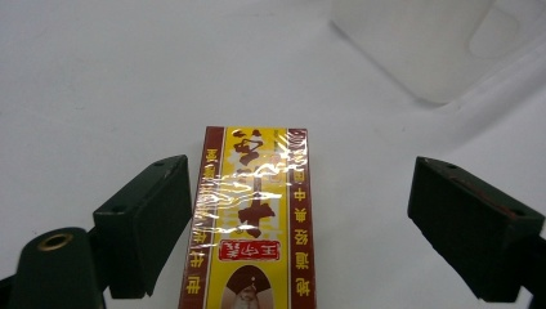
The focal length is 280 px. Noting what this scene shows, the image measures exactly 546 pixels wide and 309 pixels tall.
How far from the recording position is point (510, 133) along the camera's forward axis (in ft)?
0.647

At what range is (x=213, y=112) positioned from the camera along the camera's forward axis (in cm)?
20.0

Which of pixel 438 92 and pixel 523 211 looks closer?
pixel 523 211

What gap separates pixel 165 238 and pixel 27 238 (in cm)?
13.1

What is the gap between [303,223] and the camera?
13.8cm

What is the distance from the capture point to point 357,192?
0.172m

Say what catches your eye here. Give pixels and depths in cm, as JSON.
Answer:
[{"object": "box", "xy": [254, 219], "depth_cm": 13.9}]

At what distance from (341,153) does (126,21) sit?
0.726 feet

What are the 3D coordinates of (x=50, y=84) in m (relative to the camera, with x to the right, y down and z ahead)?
(-0.168, -0.053, 0.209)

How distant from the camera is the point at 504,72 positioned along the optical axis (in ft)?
0.745

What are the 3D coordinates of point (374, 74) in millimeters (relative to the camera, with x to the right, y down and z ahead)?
(80, -64, 222)

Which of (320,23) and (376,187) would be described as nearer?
(376,187)

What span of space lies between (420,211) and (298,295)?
0.210 feet

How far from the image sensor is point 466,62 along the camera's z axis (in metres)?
0.162

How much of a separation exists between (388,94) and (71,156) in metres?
0.226

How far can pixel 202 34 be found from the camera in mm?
241

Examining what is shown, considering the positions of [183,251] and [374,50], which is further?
[374,50]

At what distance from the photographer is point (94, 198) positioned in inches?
6.54
